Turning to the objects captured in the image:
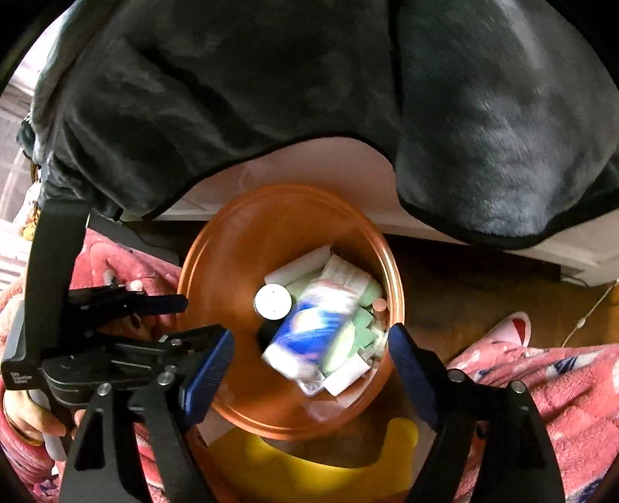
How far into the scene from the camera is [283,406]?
232mm

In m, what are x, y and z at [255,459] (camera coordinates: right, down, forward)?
(-0.072, 0.240, 0.221)

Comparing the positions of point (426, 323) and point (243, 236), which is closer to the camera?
point (243, 236)

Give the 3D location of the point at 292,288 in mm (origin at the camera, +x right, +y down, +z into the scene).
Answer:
(-28, 30, 347)

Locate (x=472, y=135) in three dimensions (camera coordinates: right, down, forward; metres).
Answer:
(0.052, -0.043, 0.055)

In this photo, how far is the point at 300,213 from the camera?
10.72 inches

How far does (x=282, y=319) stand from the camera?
0.332 metres

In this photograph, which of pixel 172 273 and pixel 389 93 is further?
pixel 172 273

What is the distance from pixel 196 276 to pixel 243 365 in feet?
0.428

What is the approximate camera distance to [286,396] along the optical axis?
0.260m

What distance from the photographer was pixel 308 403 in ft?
0.797

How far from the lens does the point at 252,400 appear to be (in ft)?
0.758

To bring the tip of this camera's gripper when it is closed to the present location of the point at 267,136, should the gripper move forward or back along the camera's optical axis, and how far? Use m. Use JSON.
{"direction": "forward", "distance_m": 0.022}

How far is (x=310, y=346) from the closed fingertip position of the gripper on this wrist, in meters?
0.143

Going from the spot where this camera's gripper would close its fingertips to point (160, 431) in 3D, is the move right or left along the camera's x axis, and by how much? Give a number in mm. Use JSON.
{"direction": "left", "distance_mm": 44}

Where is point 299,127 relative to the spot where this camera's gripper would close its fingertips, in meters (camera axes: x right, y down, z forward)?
(-0.010, -0.132, 0.012)

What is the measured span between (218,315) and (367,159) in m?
0.255

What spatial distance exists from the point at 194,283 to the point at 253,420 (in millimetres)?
166

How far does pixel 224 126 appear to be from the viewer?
0.429 ft

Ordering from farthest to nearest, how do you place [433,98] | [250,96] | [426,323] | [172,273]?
[426,323]
[172,273]
[250,96]
[433,98]

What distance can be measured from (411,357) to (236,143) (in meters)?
0.174

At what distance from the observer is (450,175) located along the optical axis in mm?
74

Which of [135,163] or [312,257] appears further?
[312,257]

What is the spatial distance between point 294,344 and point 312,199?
0.535 feet

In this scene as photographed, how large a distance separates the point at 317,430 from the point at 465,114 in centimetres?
21.8

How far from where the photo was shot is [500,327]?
30.5 cm

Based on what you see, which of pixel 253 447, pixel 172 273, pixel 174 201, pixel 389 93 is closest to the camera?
pixel 389 93
